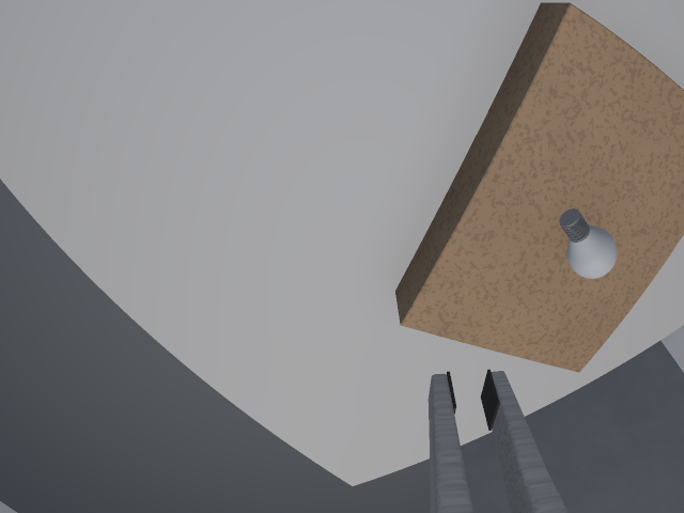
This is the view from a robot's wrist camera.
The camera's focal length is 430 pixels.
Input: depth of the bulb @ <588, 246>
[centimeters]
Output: 21.4 cm
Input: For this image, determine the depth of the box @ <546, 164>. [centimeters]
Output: 21.6 cm
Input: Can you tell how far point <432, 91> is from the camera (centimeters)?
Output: 23.6 cm
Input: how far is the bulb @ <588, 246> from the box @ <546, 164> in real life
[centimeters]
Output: 5.2 cm
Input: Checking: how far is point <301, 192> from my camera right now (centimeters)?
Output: 27.2 cm
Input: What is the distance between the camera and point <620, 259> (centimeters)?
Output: 24.7 cm
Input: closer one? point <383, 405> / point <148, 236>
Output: Point <148, 236>
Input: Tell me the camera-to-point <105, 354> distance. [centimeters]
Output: 146.0 cm
